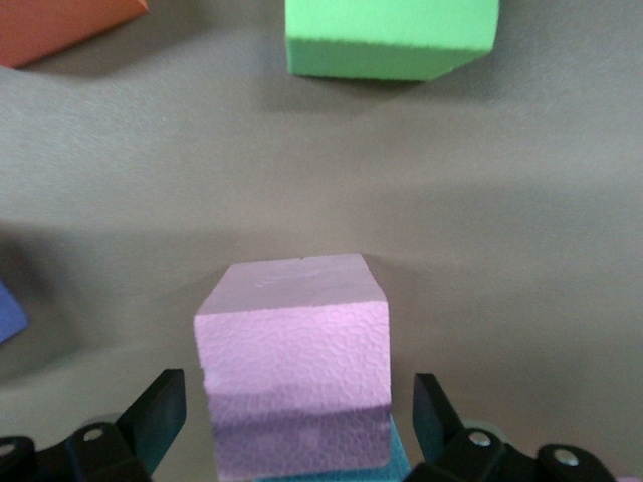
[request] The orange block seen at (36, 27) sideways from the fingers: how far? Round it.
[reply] Close to 9 centimeters to the left.
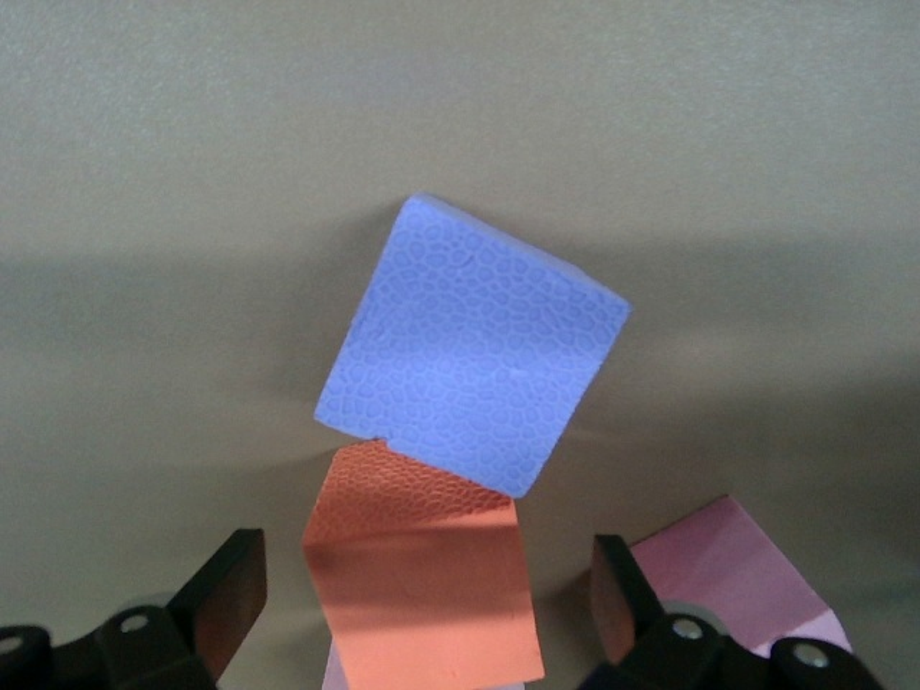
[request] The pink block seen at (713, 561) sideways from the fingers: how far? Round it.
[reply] Close to 10 centimeters to the right.
